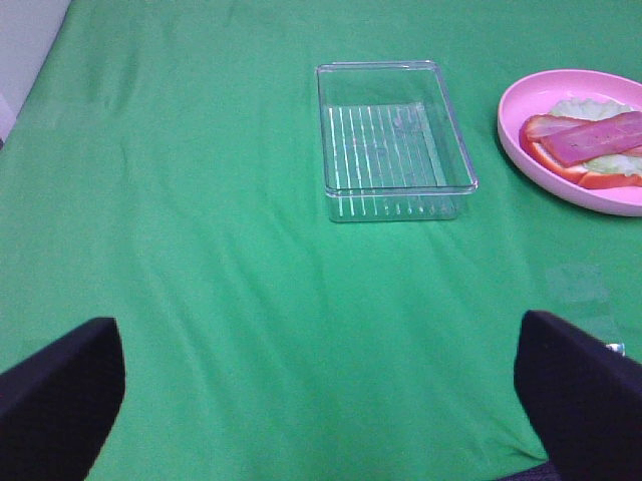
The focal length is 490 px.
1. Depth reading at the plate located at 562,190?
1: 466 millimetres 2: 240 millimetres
1: 466 millimetres
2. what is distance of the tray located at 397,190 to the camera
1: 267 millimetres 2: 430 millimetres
2: 430 millimetres
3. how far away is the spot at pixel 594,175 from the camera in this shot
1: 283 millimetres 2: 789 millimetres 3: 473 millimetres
3: 473 millimetres
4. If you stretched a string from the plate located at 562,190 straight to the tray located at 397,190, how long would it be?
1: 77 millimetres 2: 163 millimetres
2: 163 millimetres
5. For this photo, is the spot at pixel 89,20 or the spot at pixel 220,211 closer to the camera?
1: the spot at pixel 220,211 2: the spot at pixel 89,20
1: the spot at pixel 220,211
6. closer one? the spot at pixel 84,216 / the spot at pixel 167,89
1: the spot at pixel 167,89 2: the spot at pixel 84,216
2: the spot at pixel 84,216
